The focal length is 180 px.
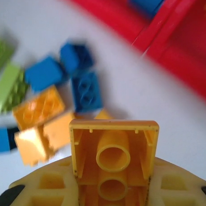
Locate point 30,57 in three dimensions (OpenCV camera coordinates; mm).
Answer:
(-99, -63, 246)

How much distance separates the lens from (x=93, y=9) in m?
0.20

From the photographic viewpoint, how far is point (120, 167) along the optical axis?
66 mm

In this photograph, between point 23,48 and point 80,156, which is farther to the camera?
point 23,48

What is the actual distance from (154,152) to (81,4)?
195mm

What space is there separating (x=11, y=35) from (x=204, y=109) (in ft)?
0.91

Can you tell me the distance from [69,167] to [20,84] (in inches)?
6.92

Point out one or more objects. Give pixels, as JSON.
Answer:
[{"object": "yellow brick", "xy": [113, 147]}]

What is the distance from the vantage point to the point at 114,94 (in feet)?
0.75

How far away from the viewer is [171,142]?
0.22 m

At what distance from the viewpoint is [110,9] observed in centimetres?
18.5

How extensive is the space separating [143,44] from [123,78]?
0.06 metres

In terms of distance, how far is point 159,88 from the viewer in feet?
0.73

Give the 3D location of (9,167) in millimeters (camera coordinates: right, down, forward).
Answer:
(-132, 90, 252)

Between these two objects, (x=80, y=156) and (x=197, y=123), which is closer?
(x=80, y=156)

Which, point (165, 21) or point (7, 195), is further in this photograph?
point (165, 21)

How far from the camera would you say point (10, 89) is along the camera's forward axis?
0.709ft

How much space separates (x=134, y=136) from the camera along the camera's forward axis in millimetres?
75
